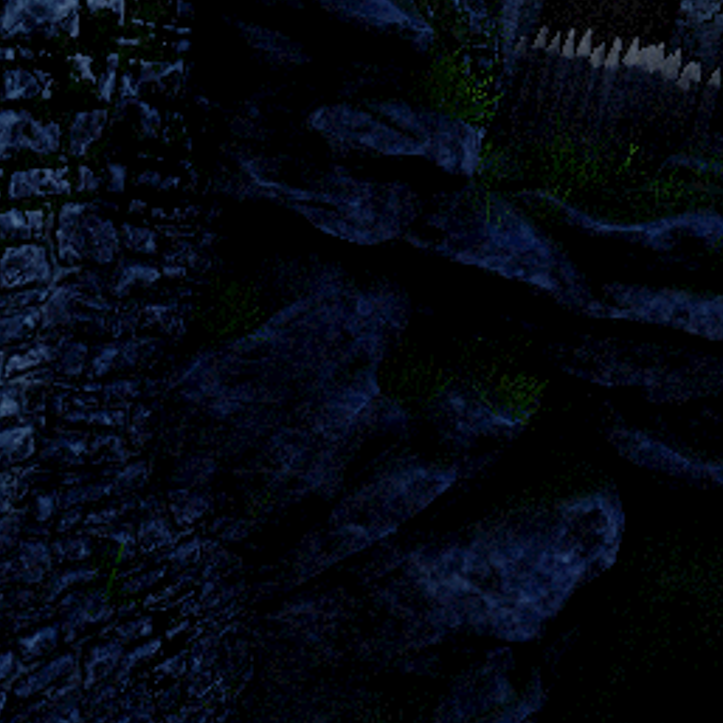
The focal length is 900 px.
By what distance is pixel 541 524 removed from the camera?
11.8 meters

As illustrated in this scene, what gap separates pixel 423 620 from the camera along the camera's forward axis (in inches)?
469

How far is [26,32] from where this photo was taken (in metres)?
6.28

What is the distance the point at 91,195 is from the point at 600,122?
430 inches

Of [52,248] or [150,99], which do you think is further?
[150,99]

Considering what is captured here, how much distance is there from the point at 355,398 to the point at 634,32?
13.6 metres

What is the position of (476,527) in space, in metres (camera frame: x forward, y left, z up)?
(11.76, -1.37, -2.08)

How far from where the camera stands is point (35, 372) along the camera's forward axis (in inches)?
296

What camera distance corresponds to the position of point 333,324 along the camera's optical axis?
33.2ft

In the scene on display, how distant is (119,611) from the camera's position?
920 cm

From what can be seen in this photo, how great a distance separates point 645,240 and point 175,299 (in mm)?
6856

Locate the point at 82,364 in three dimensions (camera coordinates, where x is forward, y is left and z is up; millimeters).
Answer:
(7856, 2541, -21)

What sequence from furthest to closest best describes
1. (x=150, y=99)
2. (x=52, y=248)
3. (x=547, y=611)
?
1. (x=547, y=611)
2. (x=150, y=99)
3. (x=52, y=248)

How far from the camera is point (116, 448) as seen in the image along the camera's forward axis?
28.1 ft

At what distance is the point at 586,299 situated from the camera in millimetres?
12637

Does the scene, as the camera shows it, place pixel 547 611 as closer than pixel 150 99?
No

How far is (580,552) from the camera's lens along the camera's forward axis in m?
11.8

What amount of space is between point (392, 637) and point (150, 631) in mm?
3625

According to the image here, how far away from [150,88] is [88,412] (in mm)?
2988

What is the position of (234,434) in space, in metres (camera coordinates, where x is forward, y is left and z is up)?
(9.83, 1.45, -0.79)

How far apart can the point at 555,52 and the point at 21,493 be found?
11917 millimetres

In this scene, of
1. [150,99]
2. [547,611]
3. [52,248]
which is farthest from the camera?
[547,611]
